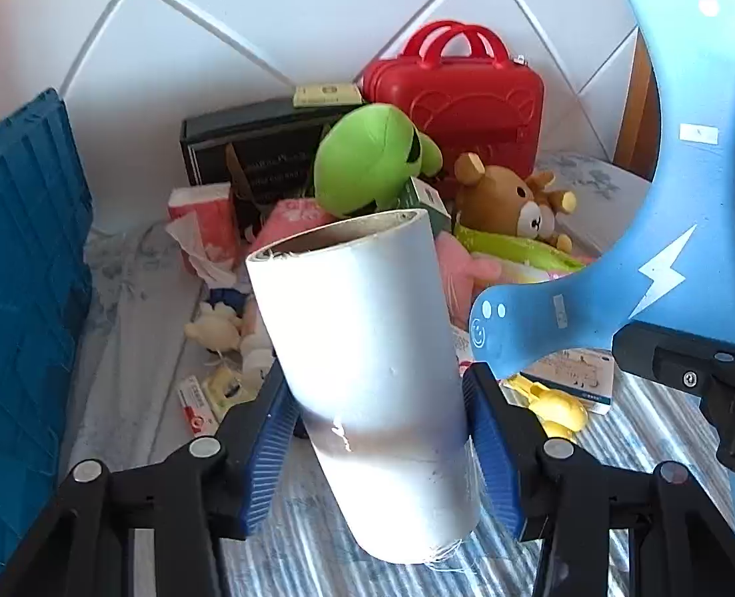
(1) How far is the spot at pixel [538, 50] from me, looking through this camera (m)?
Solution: 0.687m
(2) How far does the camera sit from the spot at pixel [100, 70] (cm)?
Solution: 46.6cm
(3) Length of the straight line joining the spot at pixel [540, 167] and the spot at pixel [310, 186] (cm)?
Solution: 50.9cm
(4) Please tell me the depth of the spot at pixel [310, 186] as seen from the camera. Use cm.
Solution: 58.5cm
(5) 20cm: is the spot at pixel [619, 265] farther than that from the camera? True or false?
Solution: False
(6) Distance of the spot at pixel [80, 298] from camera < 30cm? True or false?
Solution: False
